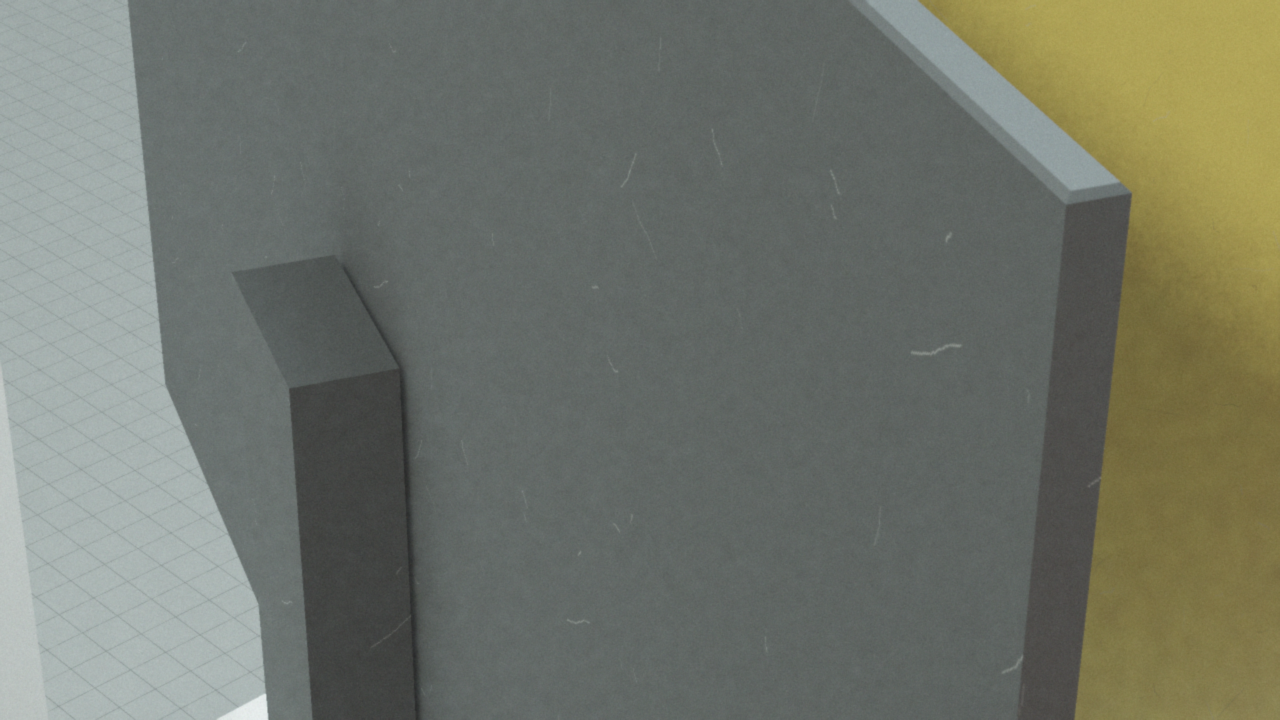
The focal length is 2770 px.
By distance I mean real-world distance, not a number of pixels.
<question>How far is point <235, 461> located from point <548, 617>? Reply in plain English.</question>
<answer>Point <235, 461> and point <548, 617> are 347 millimetres apart.</answer>
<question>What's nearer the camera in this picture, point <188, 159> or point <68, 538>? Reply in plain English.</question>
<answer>From the camera's viewpoint, the closer of point <188, 159> and point <68, 538> is point <188, 159>.</answer>
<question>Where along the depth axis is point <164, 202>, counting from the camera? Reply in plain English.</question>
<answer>Relative to the camera, point <164, 202> sits at a depth of 906 millimetres.</answer>
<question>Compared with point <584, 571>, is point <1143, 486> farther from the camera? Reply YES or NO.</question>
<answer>YES</answer>
